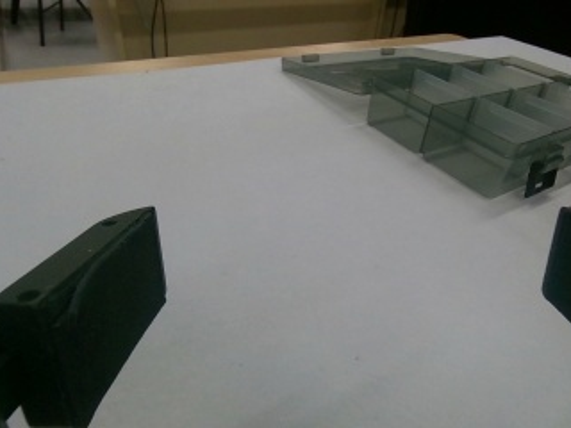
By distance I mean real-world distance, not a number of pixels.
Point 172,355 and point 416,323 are 101 millimetres apart.
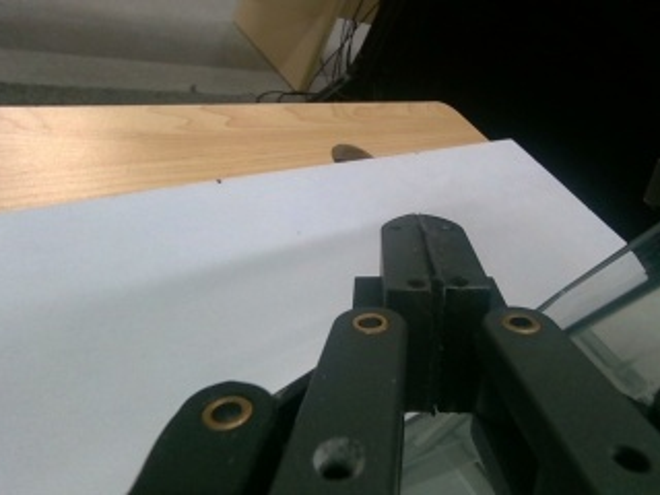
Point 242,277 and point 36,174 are 128 millimetres apart.
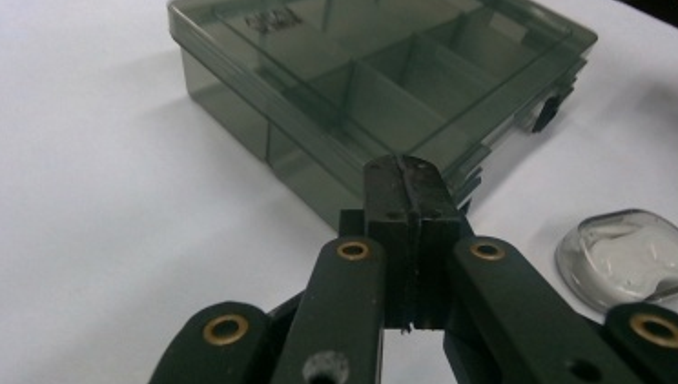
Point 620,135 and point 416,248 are 249 millimetres apart.
